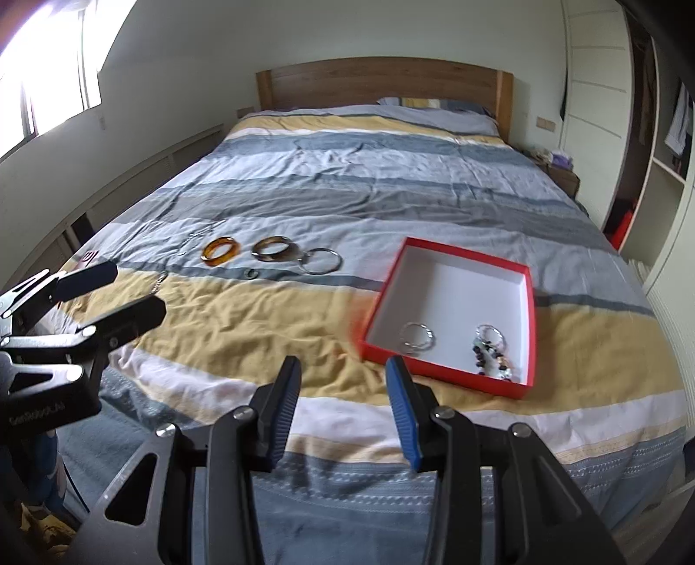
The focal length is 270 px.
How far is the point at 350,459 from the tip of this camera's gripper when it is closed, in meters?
0.15

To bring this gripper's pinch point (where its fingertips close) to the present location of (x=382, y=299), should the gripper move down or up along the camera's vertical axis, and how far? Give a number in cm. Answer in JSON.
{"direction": "up", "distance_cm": 2.8}

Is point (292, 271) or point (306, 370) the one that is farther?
point (292, 271)

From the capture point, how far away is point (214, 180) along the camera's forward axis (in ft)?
2.69

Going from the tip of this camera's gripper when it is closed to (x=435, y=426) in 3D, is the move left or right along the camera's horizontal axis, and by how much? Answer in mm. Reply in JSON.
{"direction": "right", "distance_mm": 28}

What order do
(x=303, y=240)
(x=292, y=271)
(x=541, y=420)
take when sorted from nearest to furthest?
(x=541, y=420), (x=292, y=271), (x=303, y=240)

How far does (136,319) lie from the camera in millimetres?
104

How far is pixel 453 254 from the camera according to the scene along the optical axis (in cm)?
39.0

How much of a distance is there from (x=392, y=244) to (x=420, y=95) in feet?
5.29

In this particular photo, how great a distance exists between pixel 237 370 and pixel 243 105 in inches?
89.87

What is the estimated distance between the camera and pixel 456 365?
292mm

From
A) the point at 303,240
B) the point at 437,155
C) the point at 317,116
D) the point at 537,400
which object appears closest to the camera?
the point at 537,400

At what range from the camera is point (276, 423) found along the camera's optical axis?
77 millimetres

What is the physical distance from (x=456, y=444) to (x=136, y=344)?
1.520 feet

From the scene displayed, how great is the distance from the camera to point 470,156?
35.11 inches

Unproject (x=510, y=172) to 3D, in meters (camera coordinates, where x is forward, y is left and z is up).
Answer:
(0.775, -0.615, 0.445)

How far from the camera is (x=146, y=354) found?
317 millimetres

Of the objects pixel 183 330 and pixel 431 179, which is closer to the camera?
pixel 183 330

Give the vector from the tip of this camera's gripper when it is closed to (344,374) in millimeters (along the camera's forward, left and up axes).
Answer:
(166, 0, -57)

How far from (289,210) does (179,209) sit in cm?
38.9

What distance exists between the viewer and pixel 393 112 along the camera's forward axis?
4.304ft

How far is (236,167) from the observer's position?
0.91 metres

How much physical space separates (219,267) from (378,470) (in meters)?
0.41

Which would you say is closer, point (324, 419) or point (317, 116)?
point (324, 419)

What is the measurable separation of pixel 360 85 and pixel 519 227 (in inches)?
63.66

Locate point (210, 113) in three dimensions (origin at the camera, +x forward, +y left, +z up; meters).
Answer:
(1.663, 1.121, 1.502)

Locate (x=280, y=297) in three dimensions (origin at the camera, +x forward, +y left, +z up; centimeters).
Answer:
(38.0, 9.1, -0.8)
